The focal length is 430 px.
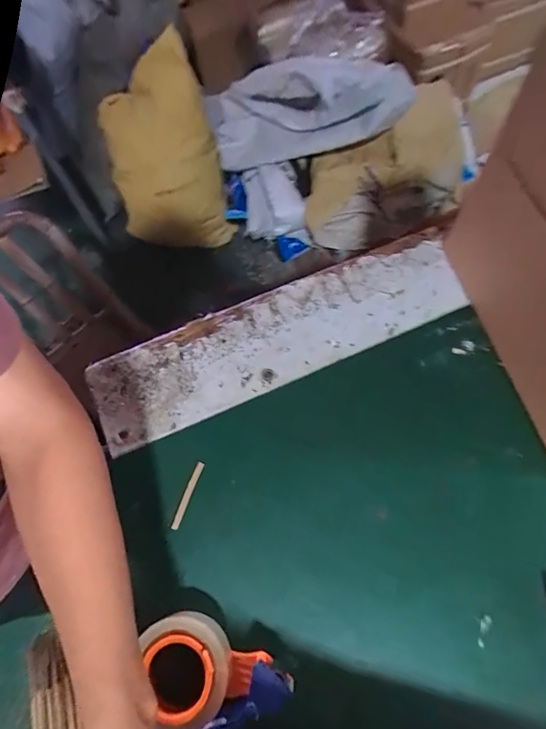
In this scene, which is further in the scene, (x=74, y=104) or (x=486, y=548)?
(x=74, y=104)

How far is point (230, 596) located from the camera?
1.622 ft

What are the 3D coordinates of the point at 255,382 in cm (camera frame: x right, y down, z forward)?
(-2.5, 2.5, 59.5)

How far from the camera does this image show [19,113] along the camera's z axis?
3.907ft

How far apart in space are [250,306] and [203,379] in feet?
0.429

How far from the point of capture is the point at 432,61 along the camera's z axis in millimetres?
1305

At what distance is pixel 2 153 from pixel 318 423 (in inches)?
48.41

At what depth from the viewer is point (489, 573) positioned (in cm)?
49.4

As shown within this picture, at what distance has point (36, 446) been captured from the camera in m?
0.335

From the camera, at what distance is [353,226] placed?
129.3 cm

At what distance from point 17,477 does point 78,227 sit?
1373 mm

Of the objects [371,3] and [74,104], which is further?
[74,104]

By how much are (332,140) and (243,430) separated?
104.0cm

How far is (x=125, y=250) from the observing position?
170.1cm

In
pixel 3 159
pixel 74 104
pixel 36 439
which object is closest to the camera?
pixel 36 439

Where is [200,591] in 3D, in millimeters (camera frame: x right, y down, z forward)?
(-83, 262, 495)

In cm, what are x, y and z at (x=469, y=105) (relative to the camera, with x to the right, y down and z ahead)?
(64.0, -84.4, 140.2)

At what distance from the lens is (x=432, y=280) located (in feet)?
2.128

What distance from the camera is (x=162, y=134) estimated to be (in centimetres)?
145.6

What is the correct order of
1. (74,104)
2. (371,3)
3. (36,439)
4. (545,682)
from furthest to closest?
1. (74,104)
2. (371,3)
3. (545,682)
4. (36,439)

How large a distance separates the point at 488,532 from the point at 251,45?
4.687 feet

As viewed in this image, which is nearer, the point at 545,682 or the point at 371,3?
the point at 545,682

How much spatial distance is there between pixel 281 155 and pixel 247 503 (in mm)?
1156
